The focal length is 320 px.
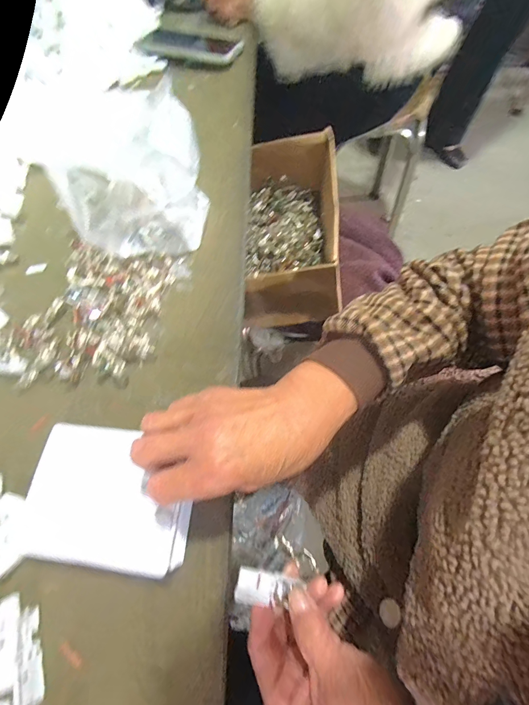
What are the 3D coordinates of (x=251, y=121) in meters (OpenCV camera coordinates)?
(-0.020, -0.341, 0.473)

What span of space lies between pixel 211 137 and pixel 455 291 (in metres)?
0.394

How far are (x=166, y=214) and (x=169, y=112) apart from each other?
0.089 m

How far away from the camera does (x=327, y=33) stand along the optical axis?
0.547 meters

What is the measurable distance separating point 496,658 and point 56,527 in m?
0.289

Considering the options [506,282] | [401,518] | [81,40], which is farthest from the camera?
[81,40]

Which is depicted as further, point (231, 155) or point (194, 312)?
point (231, 155)

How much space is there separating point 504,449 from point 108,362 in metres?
0.318

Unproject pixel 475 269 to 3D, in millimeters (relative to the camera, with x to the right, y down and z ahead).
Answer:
(175, -69, 265)

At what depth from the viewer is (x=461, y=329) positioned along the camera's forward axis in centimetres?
26.5

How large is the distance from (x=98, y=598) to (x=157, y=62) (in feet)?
2.387

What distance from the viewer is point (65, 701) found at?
8.99 inches

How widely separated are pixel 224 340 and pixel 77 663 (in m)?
0.278

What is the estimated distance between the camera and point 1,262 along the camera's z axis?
387mm

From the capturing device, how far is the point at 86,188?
309mm

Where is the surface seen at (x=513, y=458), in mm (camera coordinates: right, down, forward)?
(124, 53, 158)

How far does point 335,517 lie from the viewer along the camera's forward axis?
1.249 ft

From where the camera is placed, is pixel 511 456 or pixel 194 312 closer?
pixel 511 456

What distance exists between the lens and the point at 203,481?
193 mm

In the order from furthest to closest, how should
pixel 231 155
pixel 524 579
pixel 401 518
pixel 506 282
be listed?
pixel 231 155
pixel 401 518
pixel 506 282
pixel 524 579

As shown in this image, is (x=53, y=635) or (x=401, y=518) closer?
(x=53, y=635)

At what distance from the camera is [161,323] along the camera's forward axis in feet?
1.123

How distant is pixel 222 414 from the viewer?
214 millimetres
